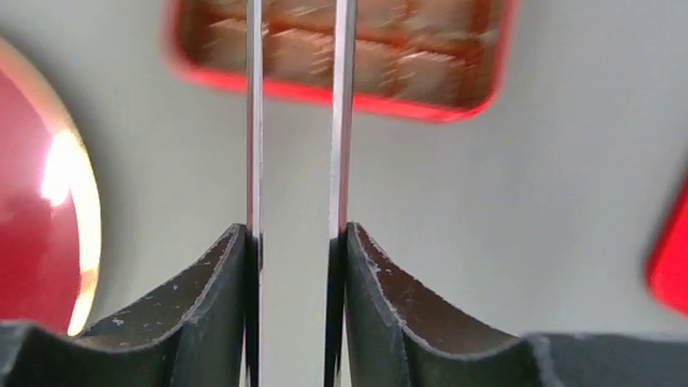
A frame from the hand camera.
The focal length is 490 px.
Along where the gripper points, the separation between its tips and the round red plate at [6, 238] is 0.092 meters.
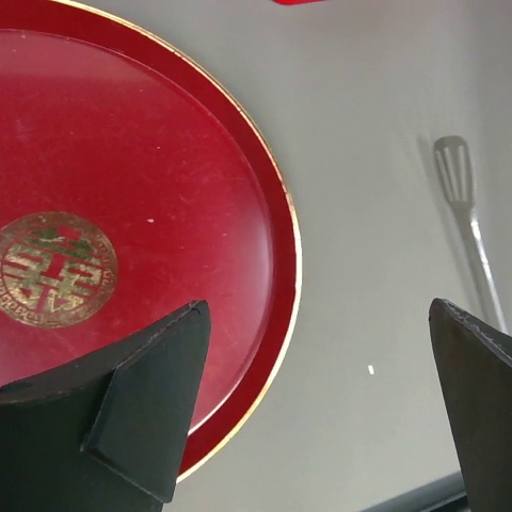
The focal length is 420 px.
Along where the gripper points, the separation between its tips and the round red plate at [129, 197] is 0.117 meters.
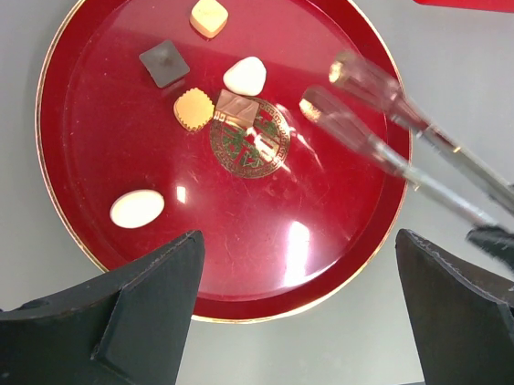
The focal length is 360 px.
Along where the gripper points, the separation between its tips and the dark square at [162, 60] is 0.162 meters.
